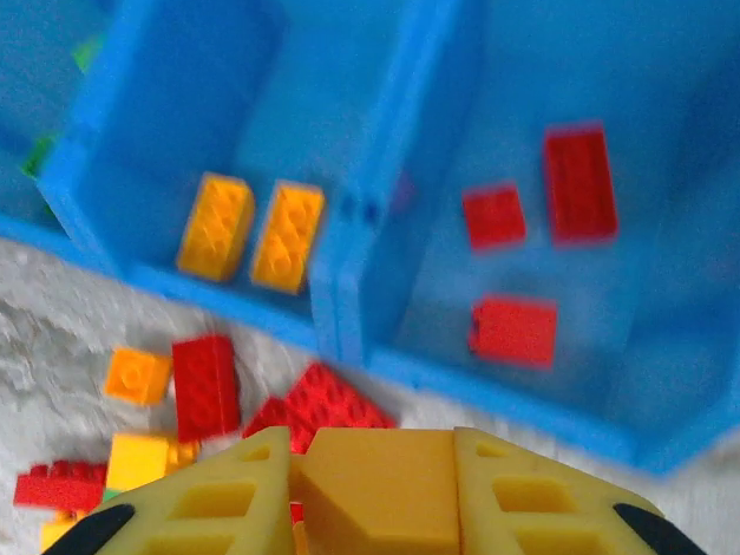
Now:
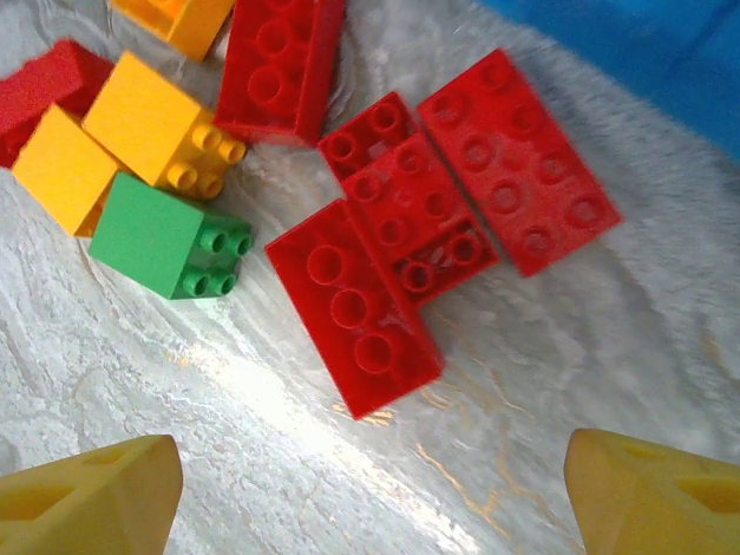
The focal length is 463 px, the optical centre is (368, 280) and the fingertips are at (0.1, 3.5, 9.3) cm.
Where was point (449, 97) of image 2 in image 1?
[297, 394]
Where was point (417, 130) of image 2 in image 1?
[287, 413]
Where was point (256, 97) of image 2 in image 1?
[197, 421]
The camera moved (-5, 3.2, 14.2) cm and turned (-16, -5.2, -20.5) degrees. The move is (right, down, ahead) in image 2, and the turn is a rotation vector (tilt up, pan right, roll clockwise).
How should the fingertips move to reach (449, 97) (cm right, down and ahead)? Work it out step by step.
Same point in image 1: (297, 394)
Lens distortion: small
With the camera's turn undone = (297, 394) rotated by (16, 5.2, 20.5) degrees = (328, 241)
Disparity in y = 241 − 97 = 144 px
Pixels from centre = 241 − 280 = -39 px
Depth = (focal length × move down − pixels from centre × move ahead) ÷ disparity = (463 × 3.2 − (-39) × 14.2) ÷ 144 = (1481.6 − (-553.8)) ÷ 144 = 2035.4 ÷ 144 = 14.1 cm
Right of the camera = (x − centre x) × depth ÷ focal length = (449 − 368) × 14.1 ÷ 463 = 2.5 cm
Down from the camera = (y − centre y) × depth ÷ focal length = (97 − 280) × 14.1 ÷ 463 = -5.6 cm
Offset = (right, down, depth) − fingertips = (2.5, -5.6, 14.1) − (0.1, 3.5, 9.3) = (2.4, -9.1, 4.8) cm
Between the fingers? no
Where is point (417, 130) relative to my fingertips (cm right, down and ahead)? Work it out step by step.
Same point in image 1: (287, 413)
Lens distortion: small
With the camera's turn undone = (287, 413) rotated by (16, 5.2, 20.5) degrees = (314, 254)
Disparity in y = 254 − 130 = 124 px
Pixels from centre = 254 − 280 = -26 px
Depth = (focal length × move down − pixels from centre × move ahead) ÷ disparity = (463 × 3.2 − (-26) × 14.2) ÷ 124 = (1481.6 − (-369.2)) ÷ 124 = 1850.8 ÷ 124 = 14.9 cm
Right of the camera = (x − centre x) × depth ÷ focal length = (417 − 368) × 14.9 ÷ 463 = 1.6 cm
Down from the camera = (y − centre y) × depth ÷ focal length = (130 − 280) × 14.9 ÷ 463 = -4.8 cm
Offset = (right, down, depth) − fingertips = (1.6, -4.8, 14.9) − (0.1, 3.5, 9.3) = (1.5, -8.3, 5.6) cm
Between the fingers? no
